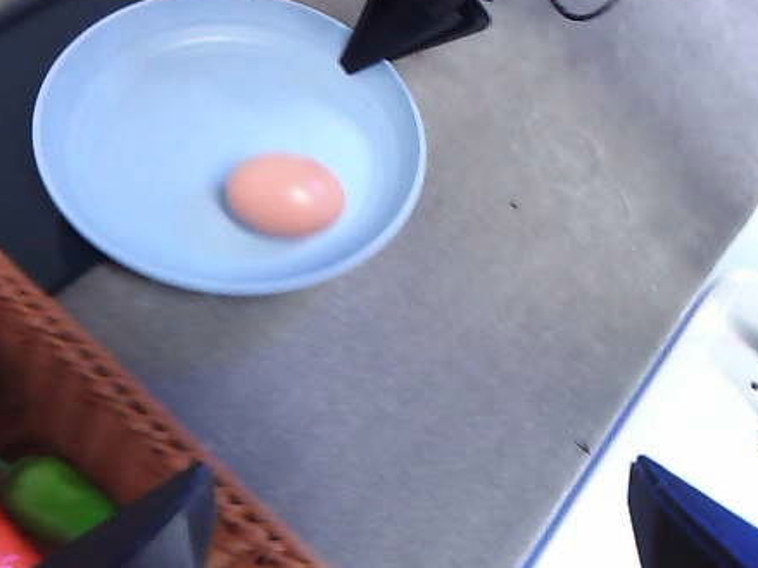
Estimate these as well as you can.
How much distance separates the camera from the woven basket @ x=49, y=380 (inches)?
I'd say 13.7 in.
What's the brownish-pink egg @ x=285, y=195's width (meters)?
About 0.067 m, judging by the image.
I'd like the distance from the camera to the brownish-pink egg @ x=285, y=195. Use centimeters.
43.7 cm from the camera.
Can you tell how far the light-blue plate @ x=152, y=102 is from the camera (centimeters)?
Looks like 47.6 cm.
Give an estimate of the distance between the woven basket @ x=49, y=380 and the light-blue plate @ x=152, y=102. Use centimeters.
About 19.9 cm apart.
